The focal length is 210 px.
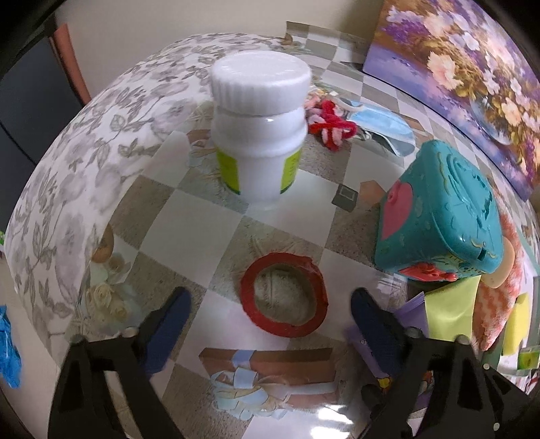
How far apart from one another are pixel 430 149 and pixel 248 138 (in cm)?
10.9

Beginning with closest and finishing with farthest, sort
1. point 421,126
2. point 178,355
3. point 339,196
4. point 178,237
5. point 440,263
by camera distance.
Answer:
point 440,263
point 178,355
point 178,237
point 339,196
point 421,126

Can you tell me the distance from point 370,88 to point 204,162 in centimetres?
29.8

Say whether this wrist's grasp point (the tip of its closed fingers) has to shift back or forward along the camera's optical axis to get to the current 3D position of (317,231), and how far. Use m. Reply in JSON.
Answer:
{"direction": "forward", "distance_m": 0.027}

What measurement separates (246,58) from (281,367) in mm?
188

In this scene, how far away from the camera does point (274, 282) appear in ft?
0.465

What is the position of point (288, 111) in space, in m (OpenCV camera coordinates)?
(0.009, -0.057, 0.086)

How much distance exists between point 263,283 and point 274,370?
0.210 feet

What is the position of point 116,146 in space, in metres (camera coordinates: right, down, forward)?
(-0.186, -0.105, 0.186)

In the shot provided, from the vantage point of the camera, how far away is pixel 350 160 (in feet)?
0.611

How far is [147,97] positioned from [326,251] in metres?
0.323

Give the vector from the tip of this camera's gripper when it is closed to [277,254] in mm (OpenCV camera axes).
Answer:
(5, -20, 3)

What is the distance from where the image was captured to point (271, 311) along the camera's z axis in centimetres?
13.4

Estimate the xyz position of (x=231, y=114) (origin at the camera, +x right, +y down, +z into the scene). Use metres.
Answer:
(-0.018, -0.057, 0.088)

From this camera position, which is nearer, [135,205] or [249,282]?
[249,282]

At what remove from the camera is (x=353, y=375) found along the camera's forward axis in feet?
0.386

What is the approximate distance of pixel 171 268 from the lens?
141mm

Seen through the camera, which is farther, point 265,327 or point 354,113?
point 354,113

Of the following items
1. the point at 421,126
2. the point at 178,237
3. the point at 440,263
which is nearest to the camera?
the point at 440,263

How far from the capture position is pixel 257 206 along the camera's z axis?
6.40 inches

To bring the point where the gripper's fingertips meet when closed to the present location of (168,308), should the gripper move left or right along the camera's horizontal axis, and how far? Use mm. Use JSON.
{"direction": "left", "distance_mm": 46}

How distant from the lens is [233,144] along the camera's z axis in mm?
102

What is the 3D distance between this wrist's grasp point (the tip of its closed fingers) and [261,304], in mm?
16

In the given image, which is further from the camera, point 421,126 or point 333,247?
point 421,126

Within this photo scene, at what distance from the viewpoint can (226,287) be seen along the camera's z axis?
0.139m

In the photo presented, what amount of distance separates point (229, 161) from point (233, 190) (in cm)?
3.2

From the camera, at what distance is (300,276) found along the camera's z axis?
5.65 inches
